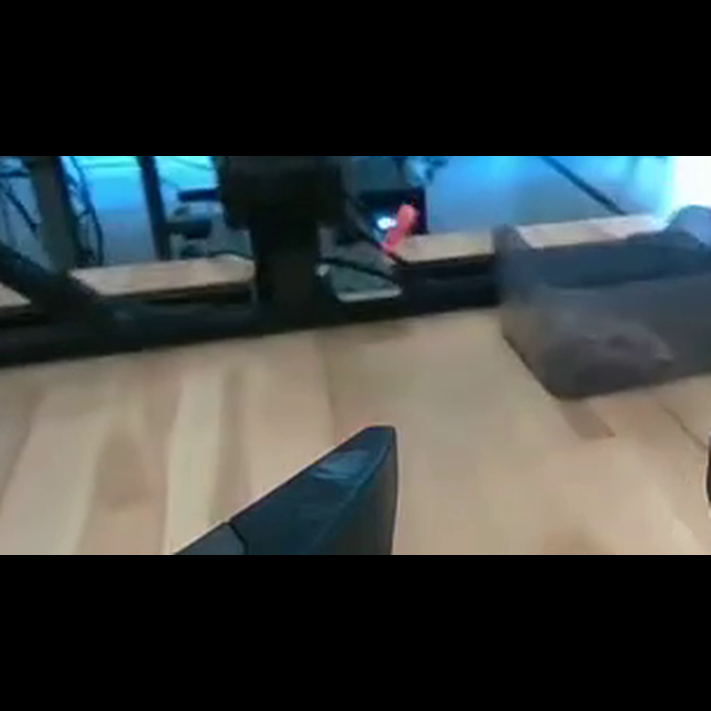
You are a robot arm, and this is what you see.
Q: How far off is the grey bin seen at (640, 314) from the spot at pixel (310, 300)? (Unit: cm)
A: 26.8 centimeters
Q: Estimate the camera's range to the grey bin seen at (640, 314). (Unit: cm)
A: 46.1 centimeters
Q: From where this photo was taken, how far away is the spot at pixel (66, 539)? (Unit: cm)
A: 43.0 centimeters
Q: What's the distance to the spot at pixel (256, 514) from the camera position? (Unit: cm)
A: 7.8 centimeters
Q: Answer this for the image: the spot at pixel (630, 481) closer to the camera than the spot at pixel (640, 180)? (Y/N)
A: Y
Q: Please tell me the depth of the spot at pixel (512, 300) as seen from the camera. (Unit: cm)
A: 54.3 centimeters
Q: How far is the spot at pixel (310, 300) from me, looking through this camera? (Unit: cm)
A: 61.8 centimeters
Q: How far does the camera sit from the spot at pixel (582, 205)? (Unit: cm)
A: 283.1 centimeters
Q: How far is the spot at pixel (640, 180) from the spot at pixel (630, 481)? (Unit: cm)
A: 318.0 centimeters
